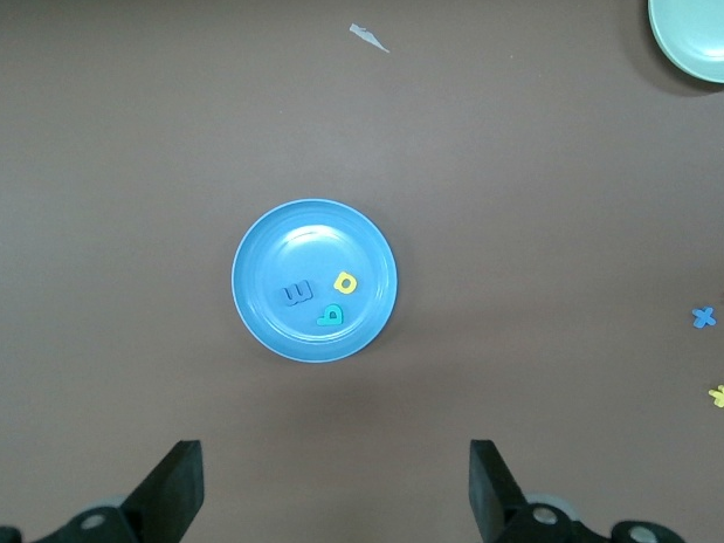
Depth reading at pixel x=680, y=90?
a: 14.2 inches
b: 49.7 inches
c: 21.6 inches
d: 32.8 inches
c
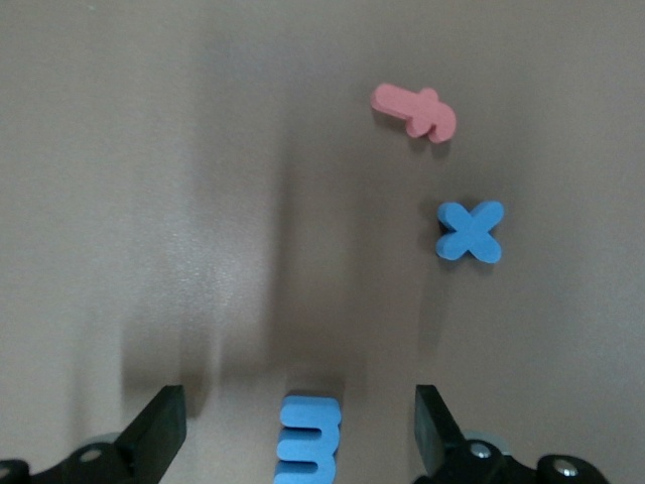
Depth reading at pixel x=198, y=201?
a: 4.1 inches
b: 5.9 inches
b
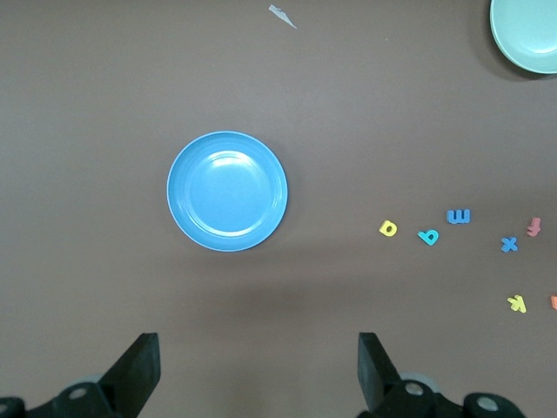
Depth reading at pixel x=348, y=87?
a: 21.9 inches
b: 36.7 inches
a
